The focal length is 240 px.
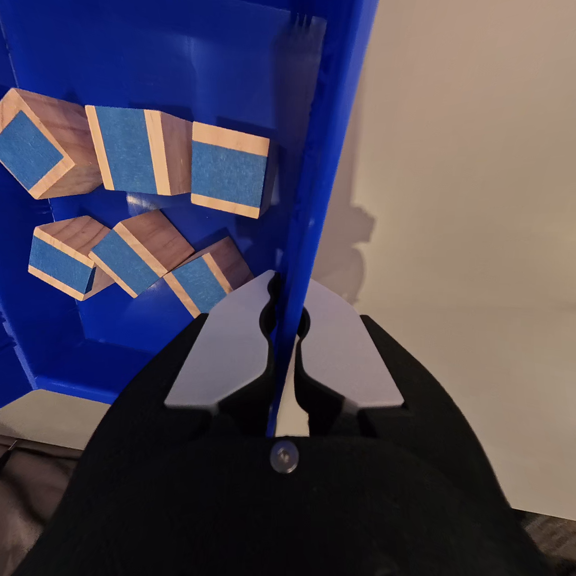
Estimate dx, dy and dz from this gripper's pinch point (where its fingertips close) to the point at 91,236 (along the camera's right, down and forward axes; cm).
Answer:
(-13.5, -2.9, 2.1)

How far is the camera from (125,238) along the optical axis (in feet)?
0.47

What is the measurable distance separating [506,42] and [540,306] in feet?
0.55

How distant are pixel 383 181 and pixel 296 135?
0.199 feet

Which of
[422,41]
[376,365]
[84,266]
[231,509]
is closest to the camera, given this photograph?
[231,509]

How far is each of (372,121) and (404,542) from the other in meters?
0.17

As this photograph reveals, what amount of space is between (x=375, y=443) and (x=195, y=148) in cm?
13.9

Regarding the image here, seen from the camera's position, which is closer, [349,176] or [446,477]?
[446,477]

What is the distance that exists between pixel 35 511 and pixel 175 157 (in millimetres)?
517

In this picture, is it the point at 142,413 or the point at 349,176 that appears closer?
the point at 142,413

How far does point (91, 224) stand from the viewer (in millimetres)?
173

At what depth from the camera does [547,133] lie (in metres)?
0.14

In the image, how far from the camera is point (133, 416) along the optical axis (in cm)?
6.1

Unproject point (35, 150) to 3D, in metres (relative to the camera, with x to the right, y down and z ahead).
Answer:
(-0.131, -0.071, 0.125)

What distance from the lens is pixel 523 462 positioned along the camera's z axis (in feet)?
0.86

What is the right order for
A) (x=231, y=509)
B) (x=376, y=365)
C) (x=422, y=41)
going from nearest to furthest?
(x=231, y=509) < (x=376, y=365) < (x=422, y=41)

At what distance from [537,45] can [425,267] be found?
12.2 cm

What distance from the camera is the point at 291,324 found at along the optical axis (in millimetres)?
97

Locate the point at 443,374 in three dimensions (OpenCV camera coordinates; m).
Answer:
(0.141, 0.078, 0.219)

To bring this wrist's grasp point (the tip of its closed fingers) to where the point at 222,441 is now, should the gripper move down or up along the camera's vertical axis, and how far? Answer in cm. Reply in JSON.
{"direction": "down", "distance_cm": 4.0}

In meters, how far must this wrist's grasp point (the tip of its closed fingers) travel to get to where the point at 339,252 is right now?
0.06

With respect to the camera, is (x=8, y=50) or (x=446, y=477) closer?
(x=446, y=477)

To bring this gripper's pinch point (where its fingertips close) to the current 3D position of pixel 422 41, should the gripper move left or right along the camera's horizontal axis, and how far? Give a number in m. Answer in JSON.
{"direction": "right", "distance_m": 0.070}

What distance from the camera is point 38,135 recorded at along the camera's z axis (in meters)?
0.12

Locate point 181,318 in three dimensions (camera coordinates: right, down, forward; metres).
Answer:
(-0.093, 0.027, 0.211)

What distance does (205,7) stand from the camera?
12.4 cm

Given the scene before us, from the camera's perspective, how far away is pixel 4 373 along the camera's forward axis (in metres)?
0.18
